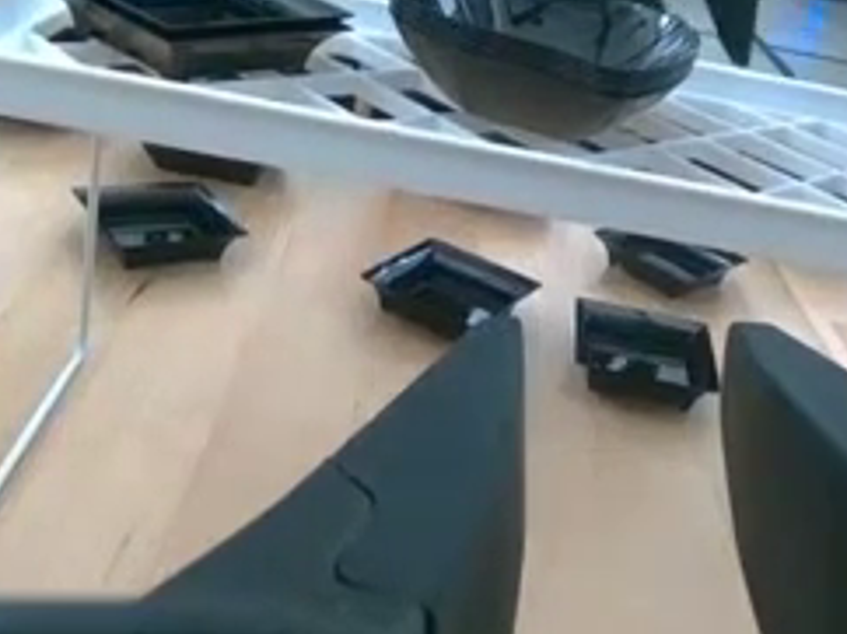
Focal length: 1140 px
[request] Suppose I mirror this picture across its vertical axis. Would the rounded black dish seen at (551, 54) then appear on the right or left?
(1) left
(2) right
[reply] 1
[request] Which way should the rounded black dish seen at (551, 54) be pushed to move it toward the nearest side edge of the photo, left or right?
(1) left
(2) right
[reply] 2
